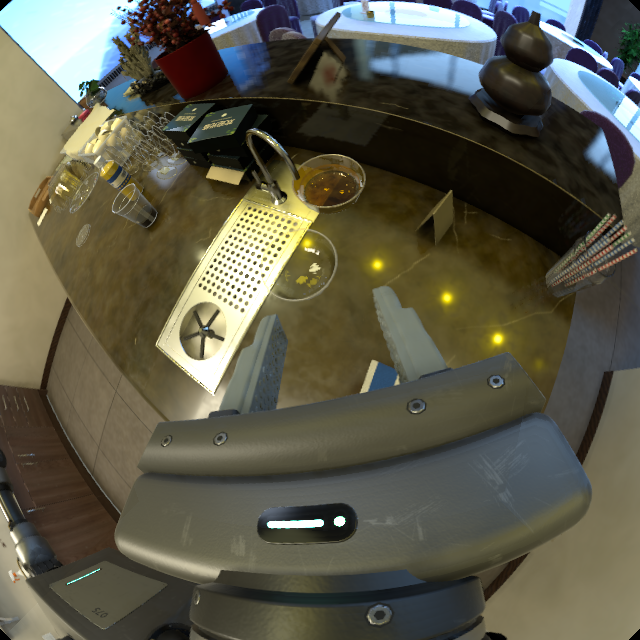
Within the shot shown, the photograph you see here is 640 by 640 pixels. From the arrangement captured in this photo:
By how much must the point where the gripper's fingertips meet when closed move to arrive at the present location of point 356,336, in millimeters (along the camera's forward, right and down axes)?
(298, 57, 30)

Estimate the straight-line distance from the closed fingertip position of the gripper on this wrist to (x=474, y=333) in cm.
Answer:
37.0

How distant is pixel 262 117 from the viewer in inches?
18.74

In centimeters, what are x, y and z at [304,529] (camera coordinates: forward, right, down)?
(3.7, -0.3, 3.7)

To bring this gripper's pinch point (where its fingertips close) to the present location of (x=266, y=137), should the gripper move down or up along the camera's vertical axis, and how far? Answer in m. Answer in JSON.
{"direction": "up", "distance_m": 0.256}

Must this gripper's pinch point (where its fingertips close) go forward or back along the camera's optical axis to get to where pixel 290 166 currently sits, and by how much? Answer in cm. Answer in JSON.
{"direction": "forward", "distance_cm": 19.0}

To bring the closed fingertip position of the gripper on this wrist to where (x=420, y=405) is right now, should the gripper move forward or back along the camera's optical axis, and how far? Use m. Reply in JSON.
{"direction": "back", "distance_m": 0.097}

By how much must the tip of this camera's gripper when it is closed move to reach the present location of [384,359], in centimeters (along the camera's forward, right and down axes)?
(28.0, 10.2, 6.8)

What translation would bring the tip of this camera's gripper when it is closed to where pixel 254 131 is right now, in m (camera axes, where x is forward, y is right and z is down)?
(0.166, -0.101, -0.275)

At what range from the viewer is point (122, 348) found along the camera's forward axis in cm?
54.9

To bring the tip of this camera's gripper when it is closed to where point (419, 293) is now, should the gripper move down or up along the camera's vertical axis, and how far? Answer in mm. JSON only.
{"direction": "up", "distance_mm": 44}

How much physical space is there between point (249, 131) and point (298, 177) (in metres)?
0.110

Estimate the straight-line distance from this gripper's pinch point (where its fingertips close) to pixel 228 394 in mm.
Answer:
74

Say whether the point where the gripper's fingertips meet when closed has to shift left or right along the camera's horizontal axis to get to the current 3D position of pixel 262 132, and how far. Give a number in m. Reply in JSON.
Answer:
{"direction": "left", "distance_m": 0.087}

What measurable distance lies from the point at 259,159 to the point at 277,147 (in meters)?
0.124

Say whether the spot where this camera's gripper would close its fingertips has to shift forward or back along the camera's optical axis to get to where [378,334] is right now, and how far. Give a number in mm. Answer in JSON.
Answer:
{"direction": "forward", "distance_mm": 291}

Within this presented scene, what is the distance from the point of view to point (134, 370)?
0.527 meters

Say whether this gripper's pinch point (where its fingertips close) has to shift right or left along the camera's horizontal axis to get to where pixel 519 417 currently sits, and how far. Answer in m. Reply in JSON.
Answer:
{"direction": "right", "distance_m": 0.039}

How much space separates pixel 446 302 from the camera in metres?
0.433
